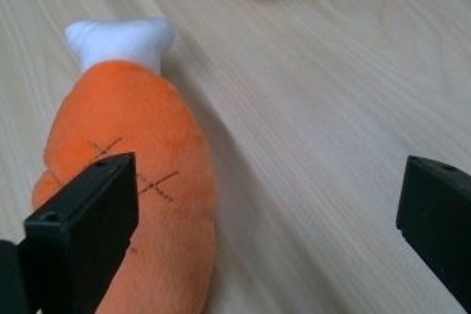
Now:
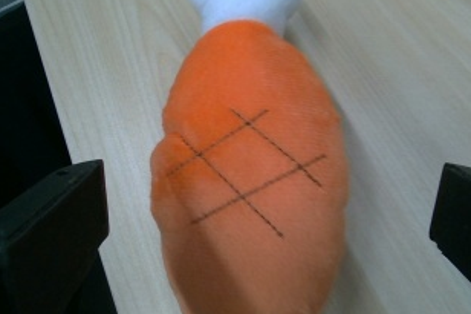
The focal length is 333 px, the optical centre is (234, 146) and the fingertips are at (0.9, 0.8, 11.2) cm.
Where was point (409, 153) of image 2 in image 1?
[287, 160]
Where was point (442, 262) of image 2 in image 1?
[329, 259]
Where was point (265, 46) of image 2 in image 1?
[126, 81]
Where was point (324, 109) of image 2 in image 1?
[181, 130]
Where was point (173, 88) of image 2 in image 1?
[51, 129]
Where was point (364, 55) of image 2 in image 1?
[245, 77]
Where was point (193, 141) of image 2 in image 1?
[58, 175]
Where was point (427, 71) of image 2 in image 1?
[299, 83]
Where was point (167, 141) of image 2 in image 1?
[42, 178]
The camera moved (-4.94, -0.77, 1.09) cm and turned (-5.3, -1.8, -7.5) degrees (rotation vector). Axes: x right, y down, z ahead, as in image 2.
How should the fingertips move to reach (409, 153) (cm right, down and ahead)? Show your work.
Same point in image 1: (287, 160)
Lens distortion: small
With the camera's turn undone = (287, 160) rotated by (5.3, 1.8, 7.5) degrees = (297, 137)
Shift in x = 297 - 409 = -112 px
Pixels from centre = 297 - 234 = 63 px
Depth = (focal length × move right - pixels from centre × move ahead) / shift = (333 × (-4.94) - 63 × 1.09) / (-112) = (-1645.02 - 68.67) / (-112) = -1713.69 / (-112) = 15.3 cm
Right of the camera = (x - centre x) × depth / focal length = (409 - 234) × 15.3 / 333 = 8.0 cm
Down from the camera = (y - centre y) × depth / focal length = (153 - 146) × 15.3 / 333 = 0.3 cm
Offset = (right, down, depth) - fingertips = (8.0, 0.3, 15.3) - (0.9, 0.8, 11.2) = (7.1, -0.5, 4.1) cm
Would the fingertips close on that exact spot? no
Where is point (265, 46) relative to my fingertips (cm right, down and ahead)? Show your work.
Same point in image 1: (126, 81)
Lens distortion: small
With the camera's turn undone = (126, 81) rotated by (5.3, 1.8, 7.5) degrees = (146, 36)
Shift in x = 146 - 265 = -119 px
Pixels from centre = 146 - 234 = -88 px
Depth = (focal length × move right - pixels from centre × move ahead) / shift = (333 × (-4.94) - (-88) × 1.09) / (-119) = (-1645.02 - (-95.92)) / (-119) = -1549.1 / (-119) = 13.0 cm
Right of the camera = (x - centre x) × depth / focal length = (265 - 234) × 13.0 / 333 = 1.2 cm
Down from the camera = (y - centre y) × depth / focal length = (46 - 146) × 13.0 / 333 = -3.9 cm
Offset = (right, down, depth) - fingertips = (1.2, -3.9, 13.0) - (0.9, 0.8, 11.2) = (0.3, -4.7, 1.8) cm
Would the fingertips close on that exact spot? no
